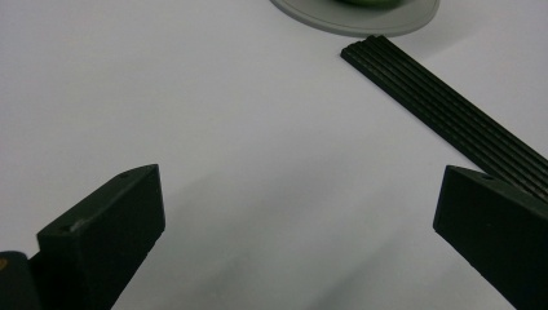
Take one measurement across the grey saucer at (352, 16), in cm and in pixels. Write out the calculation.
Physical size ≈ 11.1 cm
Edge pixels: (295, 19), (432, 19)
Size in the image = 432 - 295 = 137 px
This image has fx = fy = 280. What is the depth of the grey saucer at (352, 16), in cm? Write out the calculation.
Depth = focal length * physical size / size in the image = 280 * 11.1 / 137 = 22.7 cm
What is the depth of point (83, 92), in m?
0.17
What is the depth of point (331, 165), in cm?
15.2
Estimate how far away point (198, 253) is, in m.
0.12
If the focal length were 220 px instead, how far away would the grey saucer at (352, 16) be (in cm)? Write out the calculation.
Depth = focal length * physical size / size in the image = 220 * 11.1 / 137 = 17.8 cm
